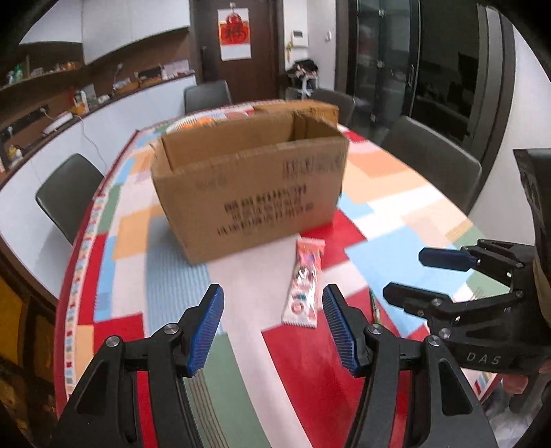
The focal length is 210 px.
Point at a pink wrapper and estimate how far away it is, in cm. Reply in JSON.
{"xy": [303, 304], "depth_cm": 23.5}
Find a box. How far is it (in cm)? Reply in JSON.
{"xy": [236, 185], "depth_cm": 21.6}
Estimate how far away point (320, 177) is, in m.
0.25
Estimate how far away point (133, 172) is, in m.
0.52
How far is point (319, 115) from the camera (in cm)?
57.4
